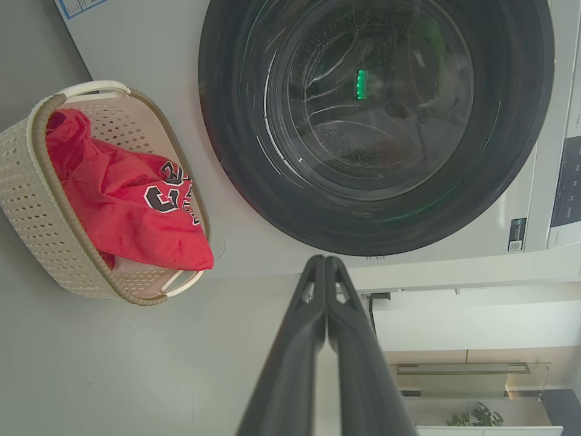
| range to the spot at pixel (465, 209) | 17.3in |
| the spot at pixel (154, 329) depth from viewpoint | 22.6in |
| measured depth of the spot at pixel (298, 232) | 20.0in |
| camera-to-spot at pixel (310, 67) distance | 17.6in |
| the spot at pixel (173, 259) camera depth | 17.7in |
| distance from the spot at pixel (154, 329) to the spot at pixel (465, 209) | 23.2in |
